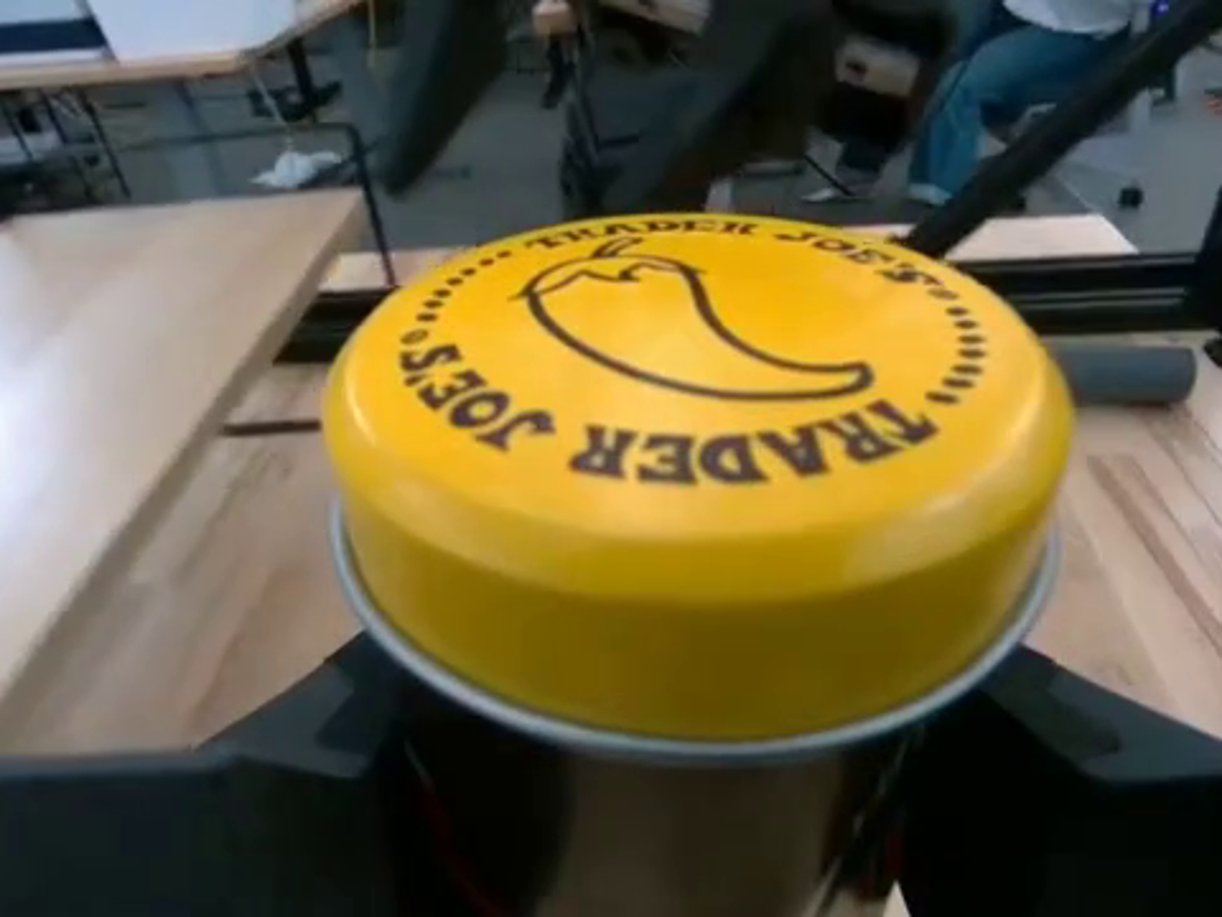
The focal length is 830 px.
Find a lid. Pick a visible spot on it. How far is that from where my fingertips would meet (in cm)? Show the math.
Where the fingertips would meet: pixel (680, 610), depth ~ 11.0 cm
Lid: pixel (703, 424), depth ~ 5.6 cm
Forward = object depth - fingertip depth = 5.6 - 11.0 = -5.4 cm
Right of the fingertips ~ -0.3 cm
Down from the fingertips ~ -2.2 cm
Distance = sqrt(forward**2 + right**2 + down**2) = sqrt((-5.4)**2 + (-0.3)**2 + (-2.2)**2) = 5.8 cm
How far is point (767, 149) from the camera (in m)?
0.23
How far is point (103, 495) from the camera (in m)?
0.24
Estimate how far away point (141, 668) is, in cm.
38.2
